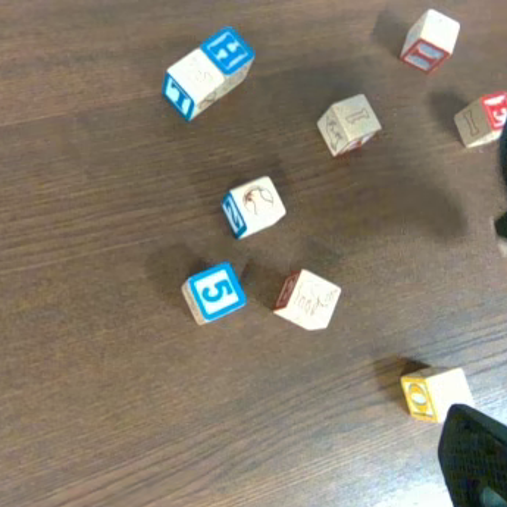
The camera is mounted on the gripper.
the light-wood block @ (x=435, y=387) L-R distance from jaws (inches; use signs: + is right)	6
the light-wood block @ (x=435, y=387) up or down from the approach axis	down
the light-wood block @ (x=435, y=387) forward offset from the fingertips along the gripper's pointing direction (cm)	18
